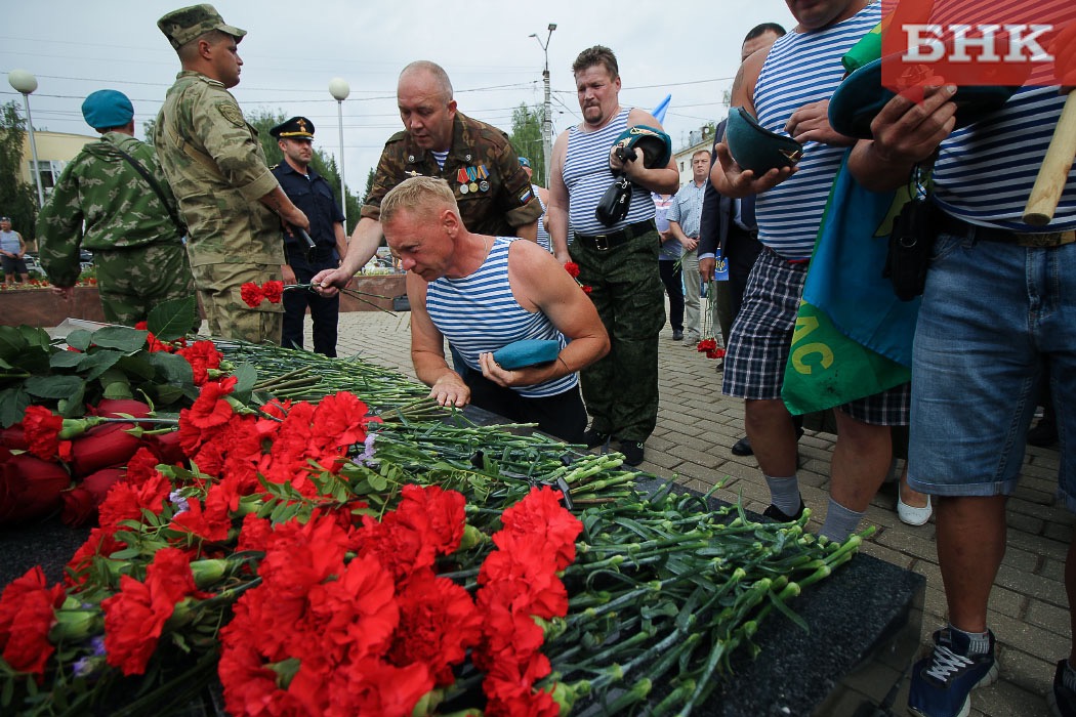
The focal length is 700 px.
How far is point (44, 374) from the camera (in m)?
1.77
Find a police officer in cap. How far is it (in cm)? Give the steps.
Pixel: (321, 236)
Opposite edges: (299, 117), (317, 351)
Apparent size = sqrt((317 - 299)^2 + (351 - 117)^2) = 235 px
Actual size: about 161.4 cm
Depth = focal length * actual size / apparent size = 700 * 161.4 / 235 = 480.8 cm
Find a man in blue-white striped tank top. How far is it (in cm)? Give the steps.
Pixel: (612, 252)
Opposite edges: (596, 45), (631, 464)
Apparent size = sqrt((631 - 596)^2 + (464 - 45)^2) = 420 px
Actual size: about 199.0 cm
Depth = focal length * actual size / apparent size = 700 * 199.0 / 420 = 331.7 cm
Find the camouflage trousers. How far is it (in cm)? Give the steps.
Pixel: (628, 335)
Opposite edges: (624, 243), (624, 438)
Apparent size = 438 - 243 = 195 px
Actual size: about 92.5 cm
Depth = focal length * actual size / apparent size = 700 * 92.5 / 195 = 332.1 cm
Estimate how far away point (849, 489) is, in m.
2.04
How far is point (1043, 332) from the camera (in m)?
1.49
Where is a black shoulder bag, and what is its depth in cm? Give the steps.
Pixel: (911, 241)
Opposite edges: (902, 300), (923, 170)
Apparent size = sqrt((923 - 902)^2 + (300 - 170)^2) = 132 px
Actual size: about 31.2 cm
Depth = focal length * actual size / apparent size = 700 * 31.2 / 132 = 165.5 cm
